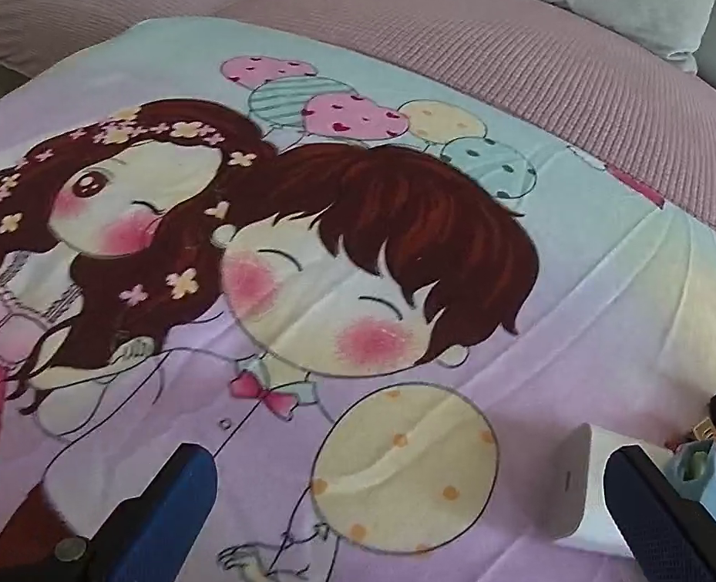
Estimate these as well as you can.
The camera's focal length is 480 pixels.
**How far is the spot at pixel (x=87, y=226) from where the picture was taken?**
Around 196mm.

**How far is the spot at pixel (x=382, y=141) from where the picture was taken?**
Around 260mm.

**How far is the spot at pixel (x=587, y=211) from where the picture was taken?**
Around 250mm.

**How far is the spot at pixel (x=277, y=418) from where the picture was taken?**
Around 159mm.

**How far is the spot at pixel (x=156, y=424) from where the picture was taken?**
Around 150mm.

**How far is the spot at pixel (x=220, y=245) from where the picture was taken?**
Around 197mm.

